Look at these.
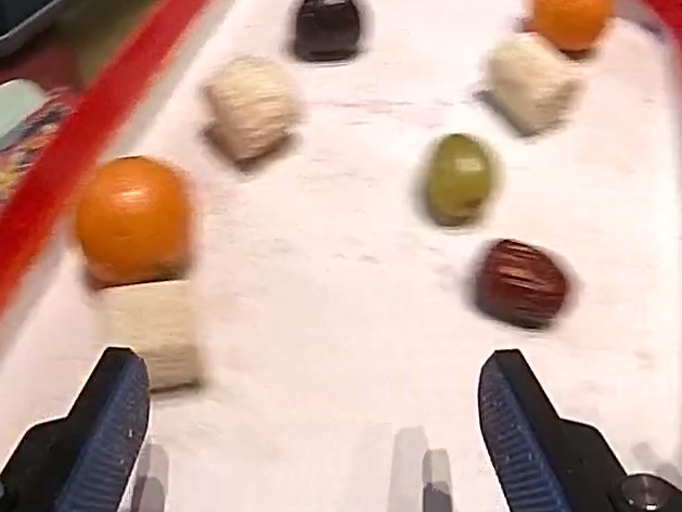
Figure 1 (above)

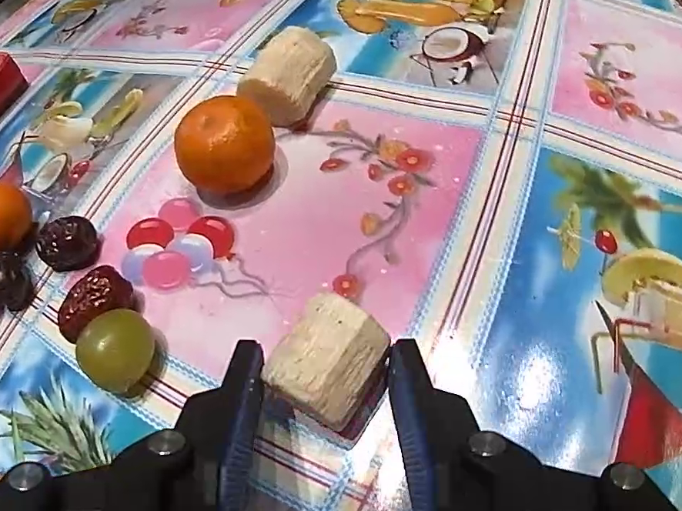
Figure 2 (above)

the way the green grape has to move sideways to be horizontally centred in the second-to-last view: left.
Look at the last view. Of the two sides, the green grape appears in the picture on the left.
